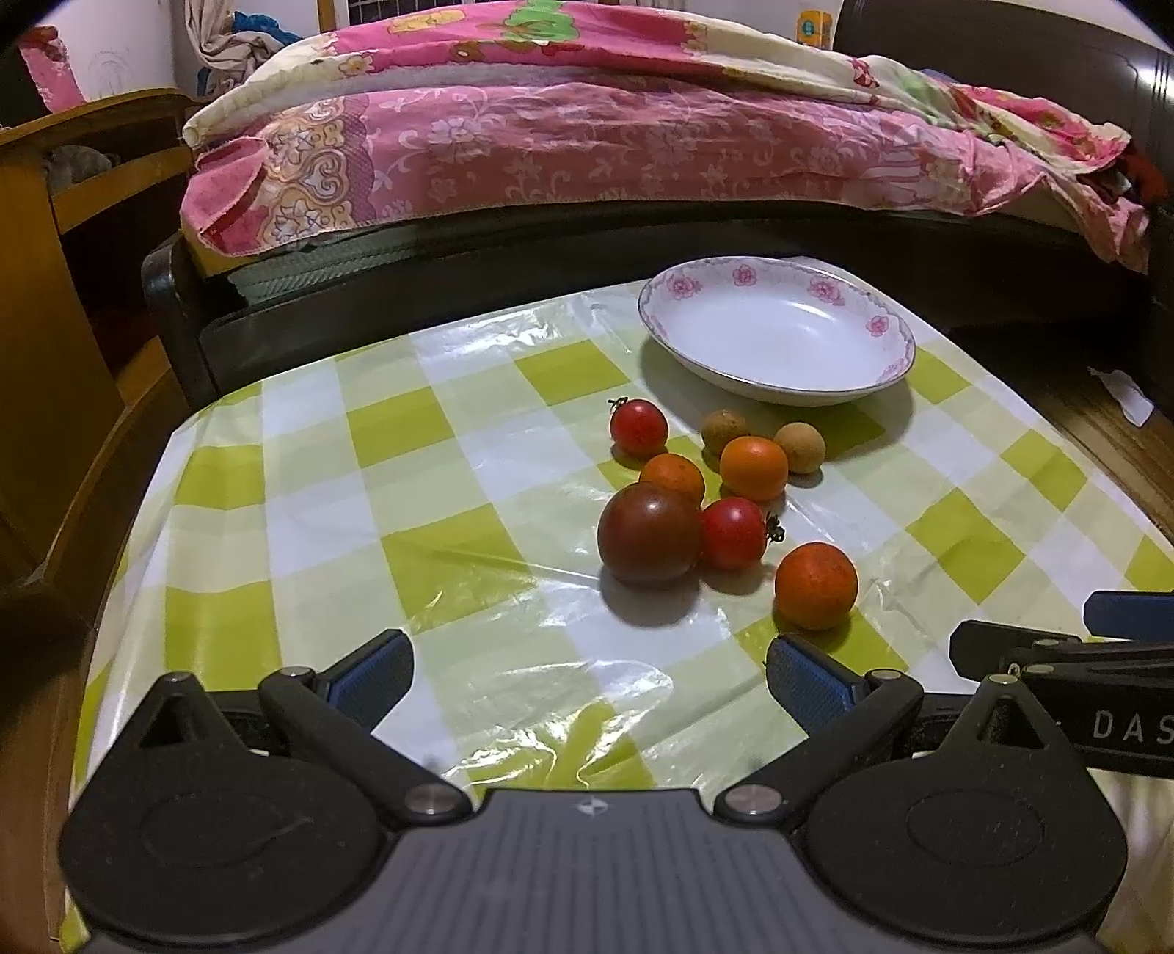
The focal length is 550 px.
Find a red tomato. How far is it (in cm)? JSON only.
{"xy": [734, 534], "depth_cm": 21.3}
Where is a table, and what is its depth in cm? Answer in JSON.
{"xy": [307, 478], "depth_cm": 26.6}
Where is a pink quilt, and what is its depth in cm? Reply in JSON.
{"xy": [624, 140], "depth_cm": 34.4}
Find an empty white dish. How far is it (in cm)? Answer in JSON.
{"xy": [778, 331], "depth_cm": 35.1}
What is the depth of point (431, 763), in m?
0.165
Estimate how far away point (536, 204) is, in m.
0.360
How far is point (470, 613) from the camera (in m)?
0.210
